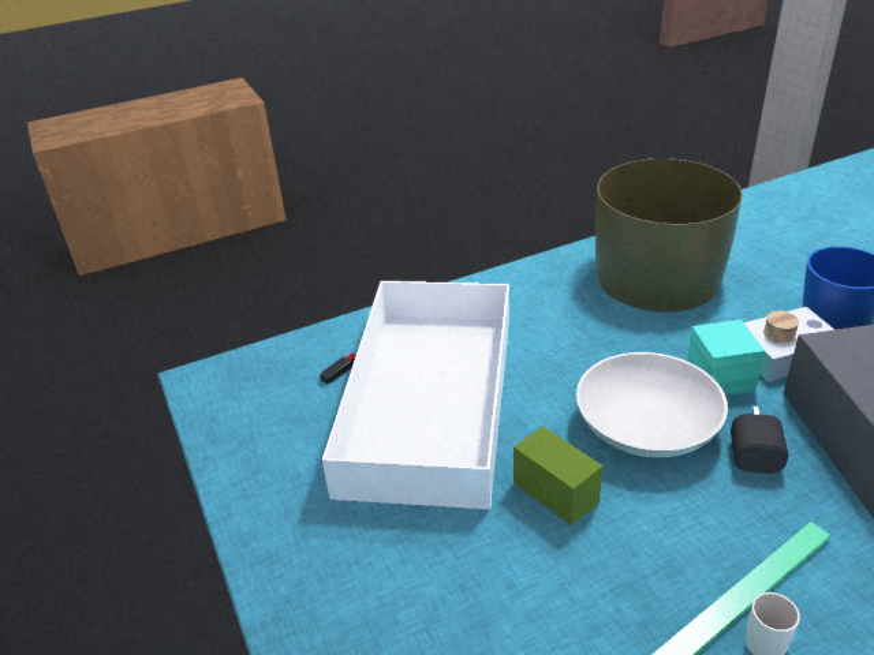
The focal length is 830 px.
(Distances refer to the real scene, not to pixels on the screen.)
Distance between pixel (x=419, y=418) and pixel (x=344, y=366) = 115 mm
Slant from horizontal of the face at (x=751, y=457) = 90°
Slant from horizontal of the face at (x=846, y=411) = 90°
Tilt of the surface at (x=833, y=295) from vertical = 5°
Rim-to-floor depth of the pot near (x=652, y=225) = 116 mm
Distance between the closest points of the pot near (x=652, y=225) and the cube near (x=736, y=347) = 90 mm
